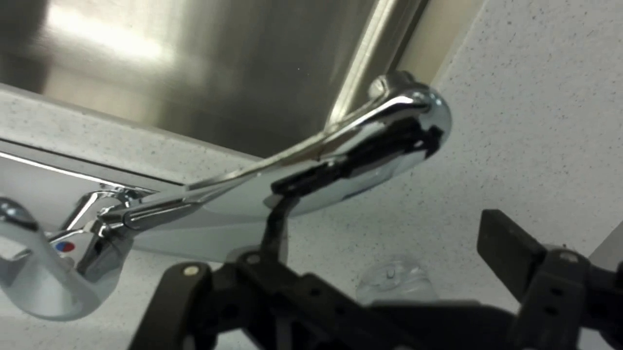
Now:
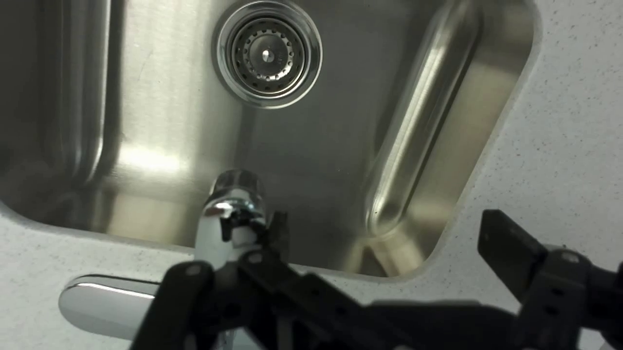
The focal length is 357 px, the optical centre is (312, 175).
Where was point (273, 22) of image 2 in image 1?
out of view
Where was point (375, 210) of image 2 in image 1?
[336, 118]
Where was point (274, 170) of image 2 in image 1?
[220, 59]
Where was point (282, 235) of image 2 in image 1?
on the gripper
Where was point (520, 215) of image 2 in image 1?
[501, 108]
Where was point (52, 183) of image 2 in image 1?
out of view
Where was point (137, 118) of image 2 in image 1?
out of view
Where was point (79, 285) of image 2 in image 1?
out of view
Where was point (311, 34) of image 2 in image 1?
out of view
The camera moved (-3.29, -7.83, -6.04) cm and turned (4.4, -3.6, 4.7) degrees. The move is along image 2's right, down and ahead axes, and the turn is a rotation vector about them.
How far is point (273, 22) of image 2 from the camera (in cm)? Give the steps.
In image 1: out of view, so can't triangulate
Estimated depth ~ 38.8 cm
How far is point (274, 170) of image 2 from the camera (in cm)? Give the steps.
In image 1: (220, 59)
Lens distortion: small
Without the rotation = (220, 59) rotated by (-4.4, 3.6, -4.7) degrees = (237, 97)
Parallax in y = 97 - 170 = -73 px
Pixels from centre = 97 - 175 = -78 px
Depth = (focal length * move down - pixels from centre * move ahead) / parallax = (357 * (-7.83) - (-78) * (-6.04)) / (-73) = (-2795.31 - 471.12) / (-73) = -3266.43 / (-73) = 44.7 cm
